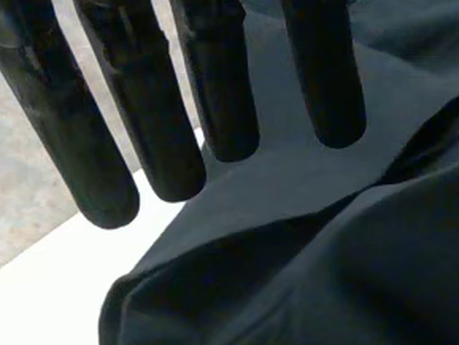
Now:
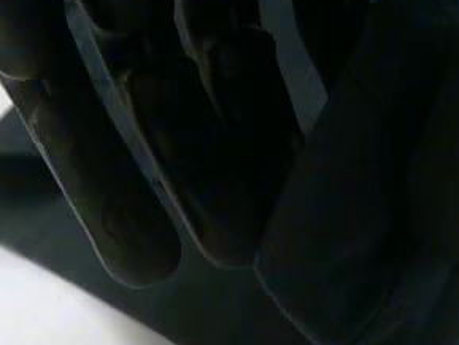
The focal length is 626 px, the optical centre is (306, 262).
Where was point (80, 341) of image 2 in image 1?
out of view
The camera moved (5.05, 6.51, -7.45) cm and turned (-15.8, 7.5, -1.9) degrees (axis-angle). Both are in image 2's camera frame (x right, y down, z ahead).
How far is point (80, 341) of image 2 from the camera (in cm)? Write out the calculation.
Same point in image 1: out of view, so can't triangulate
Depth by eye ≈ 20.0 cm
